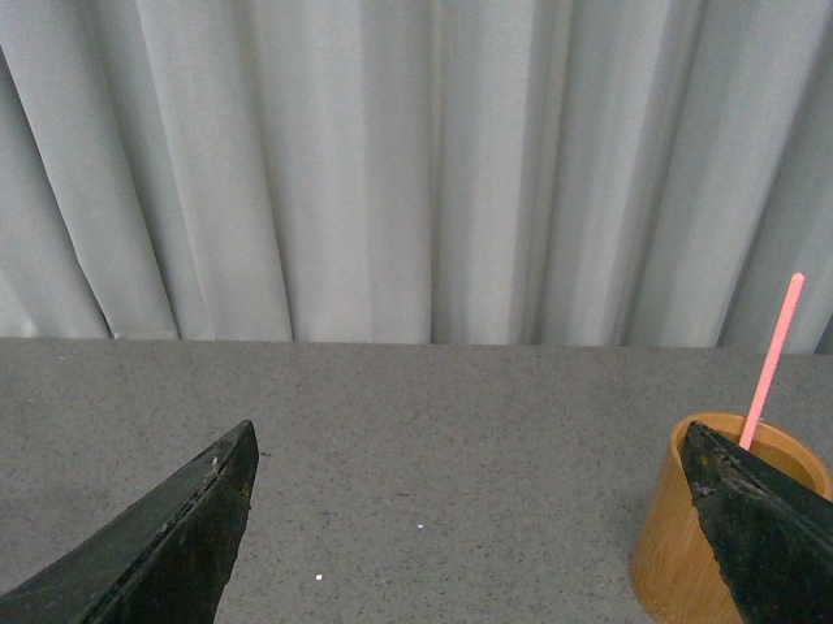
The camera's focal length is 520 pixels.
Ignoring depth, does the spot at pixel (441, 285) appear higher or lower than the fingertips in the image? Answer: Higher.
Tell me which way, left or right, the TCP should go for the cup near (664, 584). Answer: Right.
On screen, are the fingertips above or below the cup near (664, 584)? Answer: Above.
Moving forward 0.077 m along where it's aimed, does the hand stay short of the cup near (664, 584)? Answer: Yes.
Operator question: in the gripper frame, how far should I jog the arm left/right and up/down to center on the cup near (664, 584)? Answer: Right: 0.152 m, down: 0.246 m.
